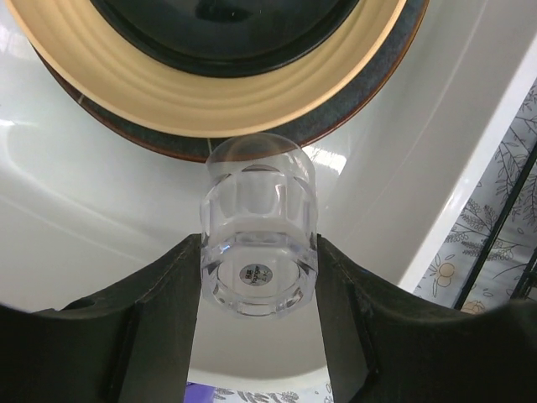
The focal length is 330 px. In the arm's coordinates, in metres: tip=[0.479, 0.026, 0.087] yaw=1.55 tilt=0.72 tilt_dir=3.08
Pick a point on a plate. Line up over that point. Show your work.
Plate: pixel (163, 98)
Going straight down, the gripper lands at: (258, 244)
Error right in the image ≈ -0.048 m
Error up in the image ≈ 0.069 m
Image right, in the arm's axes = (cos(yaw), sin(yaw)) = (cos(1.55), sin(1.55)) = (0.021, 1.000)
Image up, in the arm's axes = (-sin(yaw), cos(yaw)) = (-1.000, 0.021)
Move = error right × image right + error up × image up = -0.048 × (0.021, 1.000) + 0.069 × (-1.000, 0.021) = (-0.070, -0.047) m
Target = tip + move = (0.479, 0.026) + (-0.070, -0.047) = (0.409, -0.021) m
Length of the move = √((-0.070)² + (-0.047)²) = 0.084 m
Lined up to begin with (within 0.02 m)? 0.084 ≥ 0.02, so no
